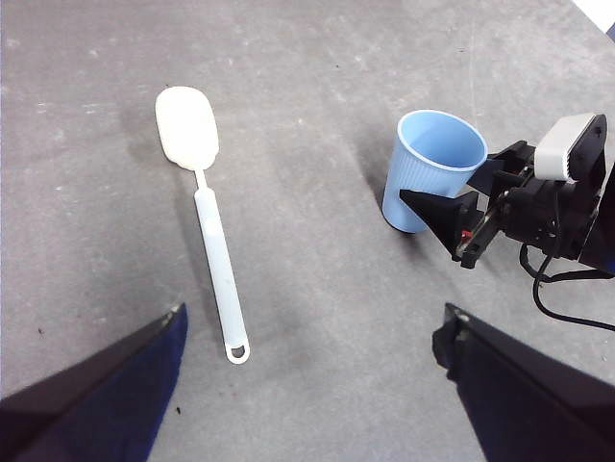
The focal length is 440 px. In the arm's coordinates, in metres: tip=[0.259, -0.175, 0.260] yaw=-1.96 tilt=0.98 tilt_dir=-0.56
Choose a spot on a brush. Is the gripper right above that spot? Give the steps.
Brush: pixel (216, 261)
Where the gripper would land: (237, 449)
Gap right in the image ≈ -0.035 m
Gap up in the image ≈ 0.147 m
Image right, in the arm's axes = (cos(yaw), sin(yaw)) = (cos(-1.96), sin(-1.96)) = (-0.379, -0.925)
Image up, in the arm's axes = (-sin(yaw), cos(yaw)) = (0.925, -0.379)
Move = gap right × image right + gap up × image up = -0.035 × (-0.379, -0.925) + 0.147 × (0.925, -0.379) = (0.149, -0.023) m
New position = tip + move = (0.259, -0.175) + (0.149, -0.023) = (0.408, -0.198) m
Distance to move = √(0.149² + (-0.023)²) = 0.151 m
Lined up (within 0.02 m)? 0.151 ≥ 0.02, so no
